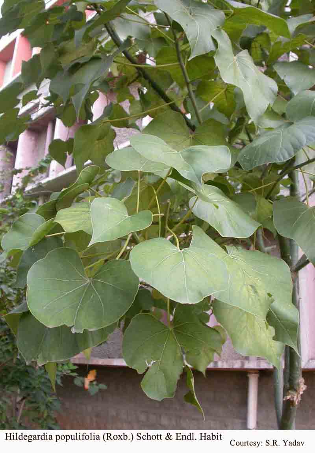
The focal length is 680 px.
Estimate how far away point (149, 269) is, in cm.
127.9
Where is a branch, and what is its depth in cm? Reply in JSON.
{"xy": [293, 355], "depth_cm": 173.9}
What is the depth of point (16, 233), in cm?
147.3
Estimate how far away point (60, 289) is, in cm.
135.2
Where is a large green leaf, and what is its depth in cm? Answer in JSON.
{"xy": [79, 291], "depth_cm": 136.2}
